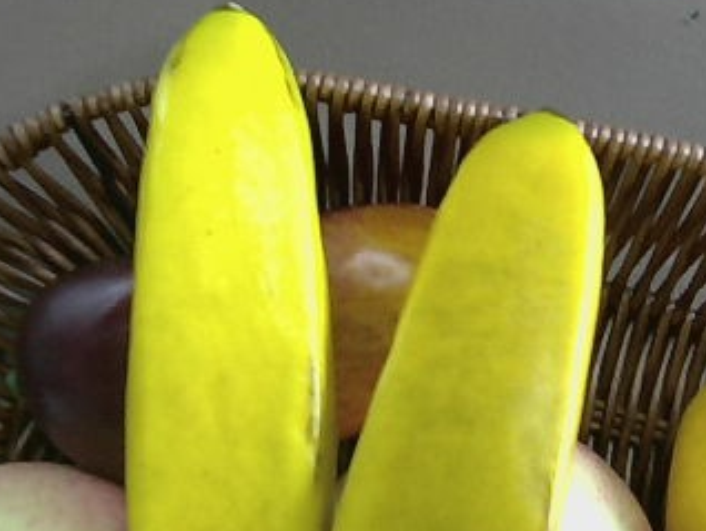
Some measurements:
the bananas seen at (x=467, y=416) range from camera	177 mm.
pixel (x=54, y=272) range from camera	271 mm.
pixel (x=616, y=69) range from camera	283 mm.
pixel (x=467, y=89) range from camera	286 mm.
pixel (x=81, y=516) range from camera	221 mm.
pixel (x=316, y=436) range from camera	187 mm.
